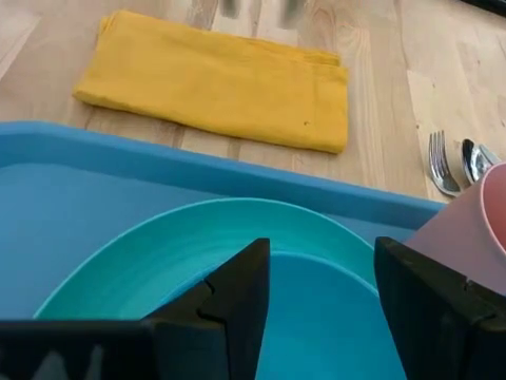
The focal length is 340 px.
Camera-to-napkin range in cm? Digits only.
32.0
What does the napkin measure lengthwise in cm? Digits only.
22.9
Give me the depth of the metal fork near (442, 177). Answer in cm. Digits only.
34.7
